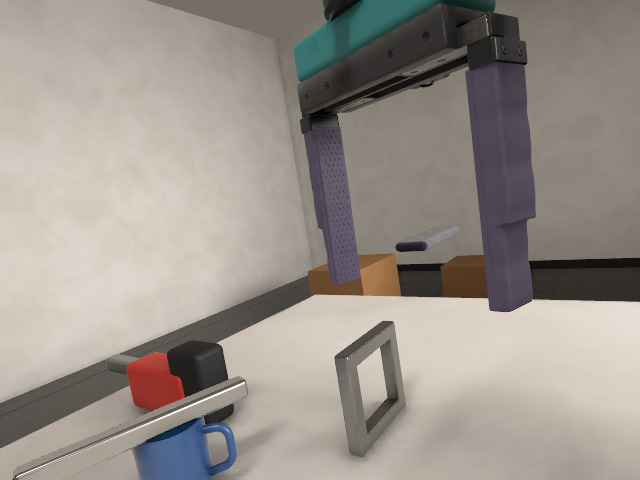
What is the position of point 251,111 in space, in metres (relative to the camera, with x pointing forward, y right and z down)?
(5.153, -0.853, -1.600)

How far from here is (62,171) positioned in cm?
337.9

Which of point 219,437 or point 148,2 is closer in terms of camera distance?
point 219,437

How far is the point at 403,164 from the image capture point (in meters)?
4.85

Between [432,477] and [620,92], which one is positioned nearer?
[432,477]

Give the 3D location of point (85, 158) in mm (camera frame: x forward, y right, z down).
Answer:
(3530, -2000, -695)

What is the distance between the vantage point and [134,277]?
3812mm

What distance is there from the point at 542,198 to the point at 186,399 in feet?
14.13

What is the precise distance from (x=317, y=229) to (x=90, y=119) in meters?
3.06

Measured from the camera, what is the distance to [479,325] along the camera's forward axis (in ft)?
3.07

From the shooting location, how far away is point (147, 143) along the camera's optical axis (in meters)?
4.00

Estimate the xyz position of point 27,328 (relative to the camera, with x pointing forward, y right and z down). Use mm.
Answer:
(3119, -2204, 667)

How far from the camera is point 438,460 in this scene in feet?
1.69

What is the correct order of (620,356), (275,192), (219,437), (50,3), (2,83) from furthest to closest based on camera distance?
(275,192), (50,3), (2,83), (620,356), (219,437)

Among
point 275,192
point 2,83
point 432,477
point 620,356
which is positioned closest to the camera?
point 432,477

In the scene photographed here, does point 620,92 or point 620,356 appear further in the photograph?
point 620,92

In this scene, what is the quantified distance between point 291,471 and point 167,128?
4.20 meters

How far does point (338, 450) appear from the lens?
1.863 ft

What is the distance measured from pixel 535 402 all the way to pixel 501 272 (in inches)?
20.18

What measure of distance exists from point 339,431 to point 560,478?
0.931 ft

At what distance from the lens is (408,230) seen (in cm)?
496.8

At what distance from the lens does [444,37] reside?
192mm

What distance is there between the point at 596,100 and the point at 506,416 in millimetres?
4083
